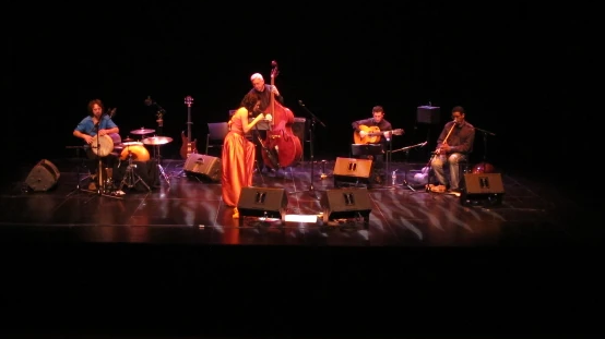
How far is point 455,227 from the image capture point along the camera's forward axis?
7.38 meters

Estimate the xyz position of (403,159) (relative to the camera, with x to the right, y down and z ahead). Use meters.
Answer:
(1.49, -0.15, 11.25)

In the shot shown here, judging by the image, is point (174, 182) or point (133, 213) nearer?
point (133, 213)

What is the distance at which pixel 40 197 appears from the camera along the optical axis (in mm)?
8473

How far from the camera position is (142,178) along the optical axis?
29.2ft

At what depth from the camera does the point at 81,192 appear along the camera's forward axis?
8.76 meters

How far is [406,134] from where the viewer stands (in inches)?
456

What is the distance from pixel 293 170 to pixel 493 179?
2.97 m

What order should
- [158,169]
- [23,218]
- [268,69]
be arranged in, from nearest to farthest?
[23,218]
[158,169]
[268,69]

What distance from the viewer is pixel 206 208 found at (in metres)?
8.01

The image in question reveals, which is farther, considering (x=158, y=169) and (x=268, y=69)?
(x=268, y=69)

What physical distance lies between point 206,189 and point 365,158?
78.5 inches

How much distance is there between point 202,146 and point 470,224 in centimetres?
488

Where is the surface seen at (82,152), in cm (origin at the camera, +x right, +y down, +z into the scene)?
(-331, -26, 1133)

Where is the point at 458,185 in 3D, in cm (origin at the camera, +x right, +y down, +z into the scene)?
(186, 20, 909)

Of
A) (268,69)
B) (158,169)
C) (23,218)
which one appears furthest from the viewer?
(268,69)

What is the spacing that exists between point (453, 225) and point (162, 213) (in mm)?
2946

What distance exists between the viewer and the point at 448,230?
7252 millimetres

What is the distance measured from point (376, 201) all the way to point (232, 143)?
189cm

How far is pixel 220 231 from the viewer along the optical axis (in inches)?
277

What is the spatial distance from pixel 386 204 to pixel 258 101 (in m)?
1.83

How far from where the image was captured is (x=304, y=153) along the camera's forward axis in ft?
37.4
